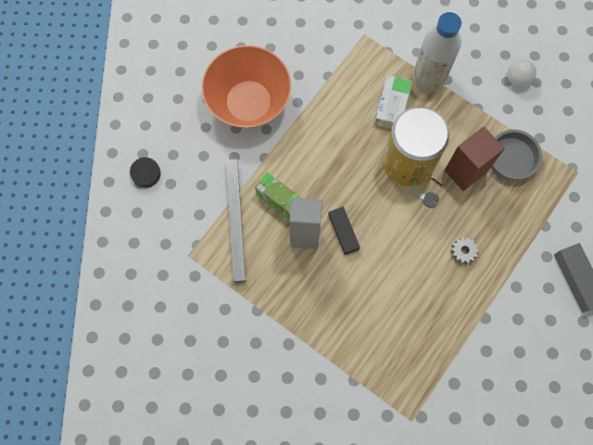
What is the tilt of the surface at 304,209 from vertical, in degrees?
approximately 90°
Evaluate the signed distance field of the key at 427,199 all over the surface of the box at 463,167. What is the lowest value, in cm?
approximately 3.3 centimetres
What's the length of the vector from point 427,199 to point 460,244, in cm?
approximately 7.8 centimetres
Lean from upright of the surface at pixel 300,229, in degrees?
approximately 0°
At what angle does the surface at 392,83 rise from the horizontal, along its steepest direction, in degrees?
approximately 0°
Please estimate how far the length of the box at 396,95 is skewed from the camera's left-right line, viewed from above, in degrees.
approximately 74°
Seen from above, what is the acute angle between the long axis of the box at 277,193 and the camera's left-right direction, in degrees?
approximately 38°
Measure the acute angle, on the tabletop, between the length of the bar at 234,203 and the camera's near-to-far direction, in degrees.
approximately 5°
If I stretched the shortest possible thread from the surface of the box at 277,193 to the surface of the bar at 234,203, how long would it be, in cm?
approximately 2.3 centimetres
